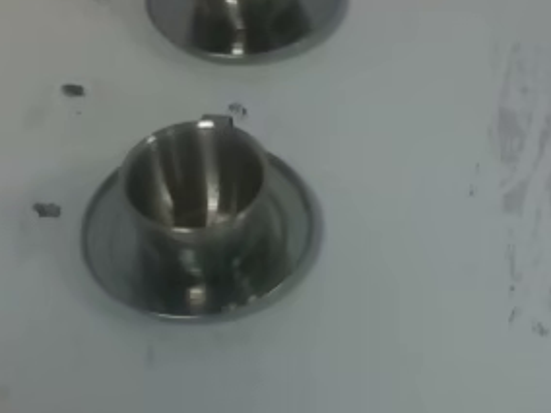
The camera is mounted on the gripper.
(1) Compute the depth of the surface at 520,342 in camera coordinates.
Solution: 43.7 cm
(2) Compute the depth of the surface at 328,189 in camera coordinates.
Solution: 49.5 cm
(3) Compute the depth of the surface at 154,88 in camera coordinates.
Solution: 54.3 cm
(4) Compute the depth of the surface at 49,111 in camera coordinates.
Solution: 53.6 cm
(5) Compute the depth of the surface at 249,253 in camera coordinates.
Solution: 45.0 cm
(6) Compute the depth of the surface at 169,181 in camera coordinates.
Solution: 46.3 cm
